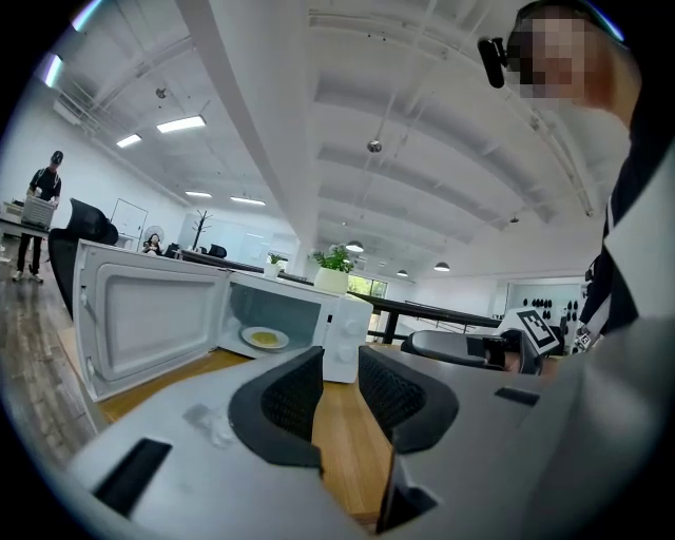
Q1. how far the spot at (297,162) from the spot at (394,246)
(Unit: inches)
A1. 169.0

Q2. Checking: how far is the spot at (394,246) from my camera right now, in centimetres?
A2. 550.3

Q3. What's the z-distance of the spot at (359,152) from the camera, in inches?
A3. 107.9

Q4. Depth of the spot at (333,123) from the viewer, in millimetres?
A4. 2134

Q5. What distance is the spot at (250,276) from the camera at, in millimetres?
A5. 415

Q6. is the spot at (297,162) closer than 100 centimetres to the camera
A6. no

